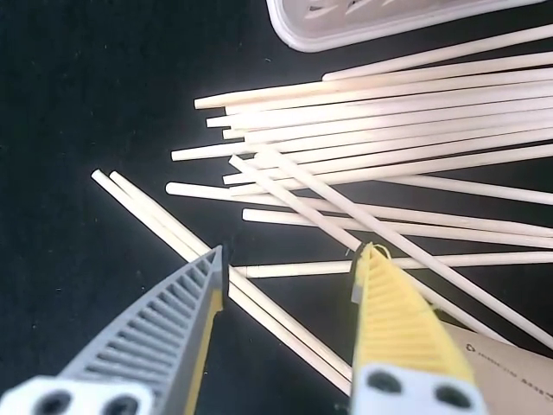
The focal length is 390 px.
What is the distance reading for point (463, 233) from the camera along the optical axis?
191 millimetres

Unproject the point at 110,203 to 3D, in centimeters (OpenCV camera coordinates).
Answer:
(-7.7, 0.0, 19.4)

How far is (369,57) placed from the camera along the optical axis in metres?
0.194

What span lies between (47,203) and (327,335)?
152mm

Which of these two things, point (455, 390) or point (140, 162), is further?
point (140, 162)

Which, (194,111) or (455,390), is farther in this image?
(194,111)

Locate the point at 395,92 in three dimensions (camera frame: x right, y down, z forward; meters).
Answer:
(0.063, -0.053, 0.192)

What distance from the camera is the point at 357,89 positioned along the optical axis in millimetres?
192

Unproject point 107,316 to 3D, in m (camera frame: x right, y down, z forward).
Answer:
(-0.078, 0.056, 0.195)

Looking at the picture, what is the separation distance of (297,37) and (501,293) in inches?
6.30

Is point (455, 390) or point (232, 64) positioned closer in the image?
point (455, 390)

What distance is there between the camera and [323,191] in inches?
7.49

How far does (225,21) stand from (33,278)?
0.158m

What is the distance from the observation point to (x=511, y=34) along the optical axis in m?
0.191

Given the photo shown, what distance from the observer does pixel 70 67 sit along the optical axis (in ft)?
0.632

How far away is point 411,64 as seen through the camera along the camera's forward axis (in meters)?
0.192

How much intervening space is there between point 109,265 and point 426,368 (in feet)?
0.505

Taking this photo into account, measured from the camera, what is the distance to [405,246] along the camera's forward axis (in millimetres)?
188

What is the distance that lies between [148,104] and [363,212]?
11.7cm

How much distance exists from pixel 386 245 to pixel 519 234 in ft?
0.213

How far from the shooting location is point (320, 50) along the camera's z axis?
19.3 cm
